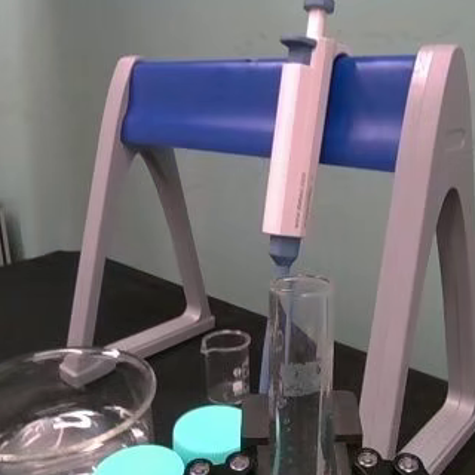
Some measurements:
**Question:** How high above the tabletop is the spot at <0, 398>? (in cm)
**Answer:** 10.5

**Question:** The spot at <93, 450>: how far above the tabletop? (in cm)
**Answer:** 11.1

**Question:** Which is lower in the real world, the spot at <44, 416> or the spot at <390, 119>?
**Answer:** spot at <44, 416>

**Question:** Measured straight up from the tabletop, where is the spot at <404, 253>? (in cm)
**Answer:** 16.3

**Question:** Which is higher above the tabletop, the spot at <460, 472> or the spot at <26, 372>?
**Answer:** spot at <26, 372>

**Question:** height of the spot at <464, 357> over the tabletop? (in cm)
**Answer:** 6.2

